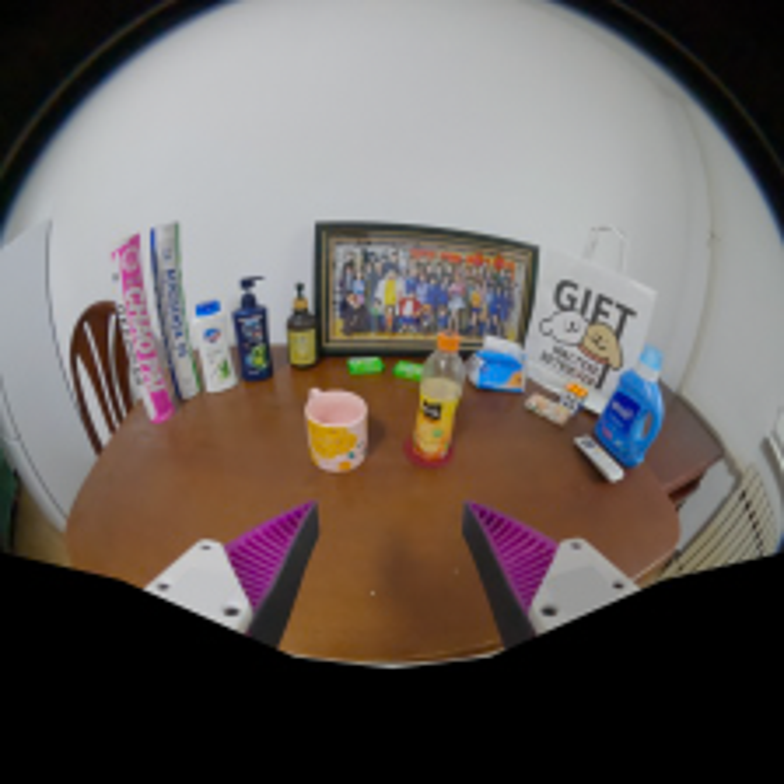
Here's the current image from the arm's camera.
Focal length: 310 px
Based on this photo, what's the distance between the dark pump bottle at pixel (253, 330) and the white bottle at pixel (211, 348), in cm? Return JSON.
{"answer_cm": 10.3}
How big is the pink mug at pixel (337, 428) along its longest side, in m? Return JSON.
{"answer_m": 0.131}
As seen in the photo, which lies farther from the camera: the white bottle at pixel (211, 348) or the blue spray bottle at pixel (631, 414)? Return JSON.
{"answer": "white bottle"}
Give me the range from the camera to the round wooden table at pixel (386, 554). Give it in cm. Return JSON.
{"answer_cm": 35.3}
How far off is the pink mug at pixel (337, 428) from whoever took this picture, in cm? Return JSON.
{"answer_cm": 41.9}
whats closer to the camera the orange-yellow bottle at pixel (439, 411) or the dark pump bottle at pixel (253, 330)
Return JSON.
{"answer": "orange-yellow bottle"}
